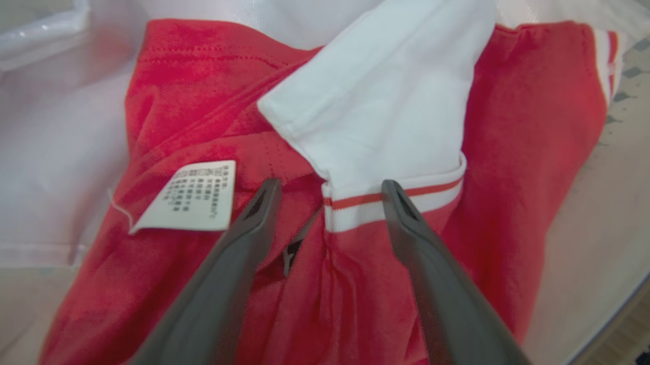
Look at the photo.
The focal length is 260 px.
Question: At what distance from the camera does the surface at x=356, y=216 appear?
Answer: About 104 millimetres.

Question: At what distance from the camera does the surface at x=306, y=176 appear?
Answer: About 108 millimetres.

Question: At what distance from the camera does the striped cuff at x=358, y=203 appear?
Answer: About 104 millimetres.

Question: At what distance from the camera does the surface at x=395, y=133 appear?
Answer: About 109 millimetres.

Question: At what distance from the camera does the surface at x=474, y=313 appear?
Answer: About 58 millimetres.

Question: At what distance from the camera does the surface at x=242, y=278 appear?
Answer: About 68 millimetres.

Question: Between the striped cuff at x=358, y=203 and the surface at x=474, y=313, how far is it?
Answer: They're about 55 millimetres apart.

